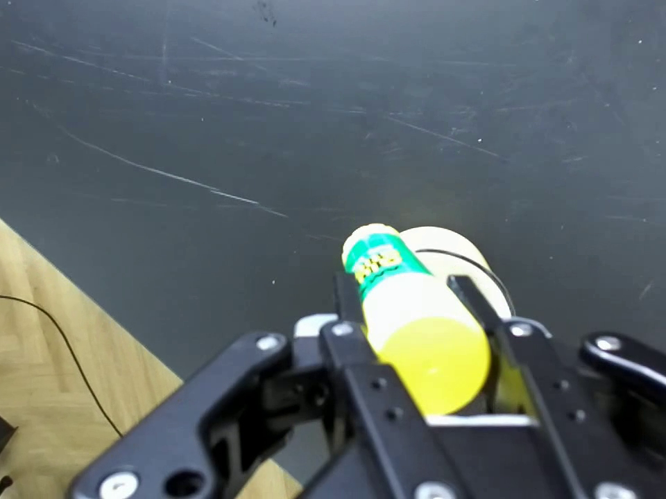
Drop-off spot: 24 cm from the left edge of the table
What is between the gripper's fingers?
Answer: A glue stick
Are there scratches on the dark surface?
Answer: Yes, the dark surface has several light scratches.
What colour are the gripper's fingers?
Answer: The gripper's fingers are black.
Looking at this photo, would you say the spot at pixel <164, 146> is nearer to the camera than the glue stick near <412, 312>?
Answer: no
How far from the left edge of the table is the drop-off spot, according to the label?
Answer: 24 cm
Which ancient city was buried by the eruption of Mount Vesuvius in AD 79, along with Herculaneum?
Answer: Pompeii was buried by the eruption of Mount Vesuvius.
